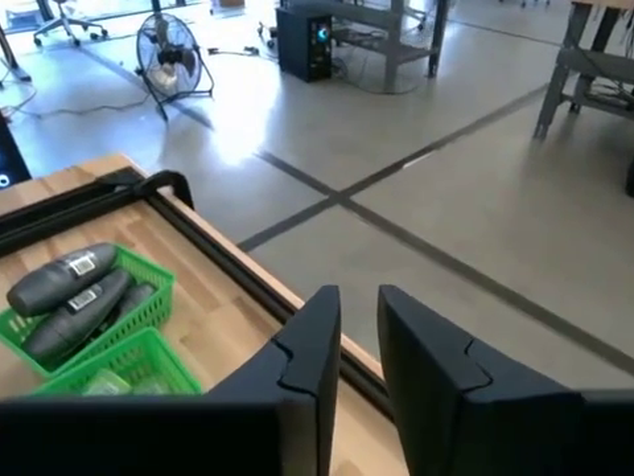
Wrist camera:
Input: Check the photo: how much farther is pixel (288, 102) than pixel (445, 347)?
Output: Pixel (288, 102) is farther by 315 centimetres.
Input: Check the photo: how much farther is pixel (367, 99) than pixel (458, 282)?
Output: Pixel (367, 99) is farther by 153 centimetres.
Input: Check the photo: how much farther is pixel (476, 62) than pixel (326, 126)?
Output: Pixel (476, 62) is farther by 102 centimetres.
